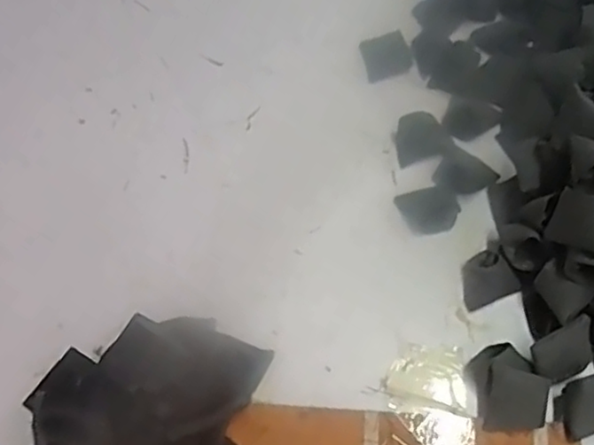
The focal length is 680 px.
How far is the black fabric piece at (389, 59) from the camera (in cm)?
55.6
